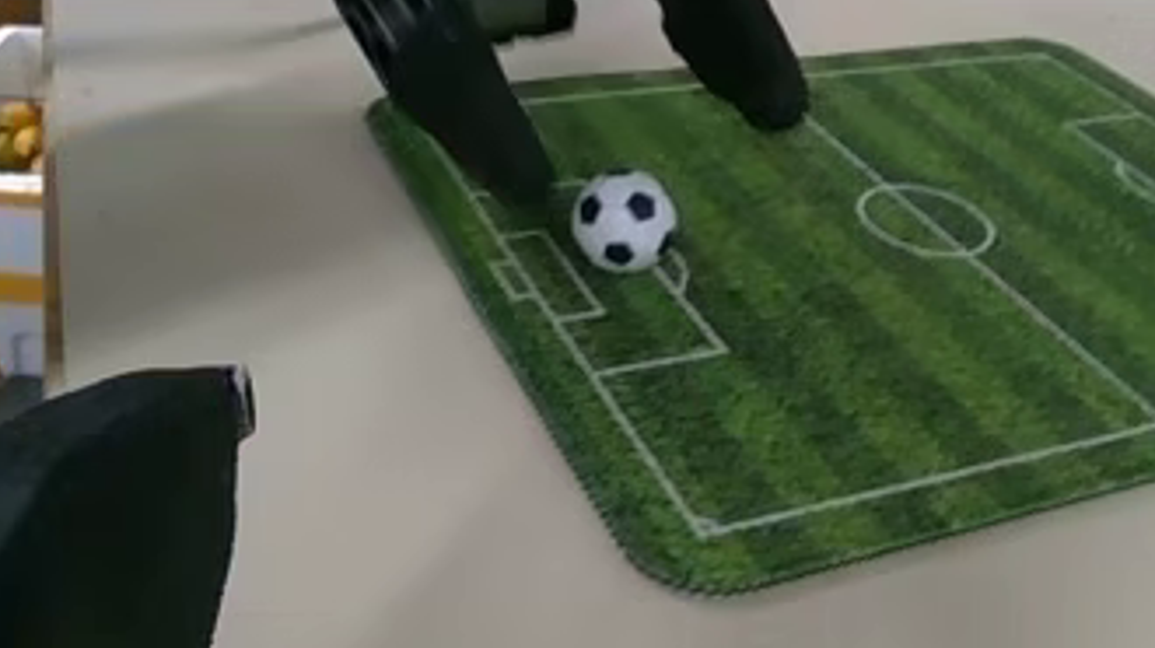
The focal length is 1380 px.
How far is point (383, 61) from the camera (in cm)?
30.8
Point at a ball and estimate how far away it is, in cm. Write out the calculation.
Pixel: (621, 218)
Opposite edges: (572, 222), (677, 222)
Size in the image = 677 − 572 = 105 px
Real size ≈ 2.4 cm
Distance = focal length × real size ÷ size in the image = 1380 × 2.4 ÷ 105 = 31.5 cm
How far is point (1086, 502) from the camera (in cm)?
26.3
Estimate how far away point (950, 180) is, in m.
0.37
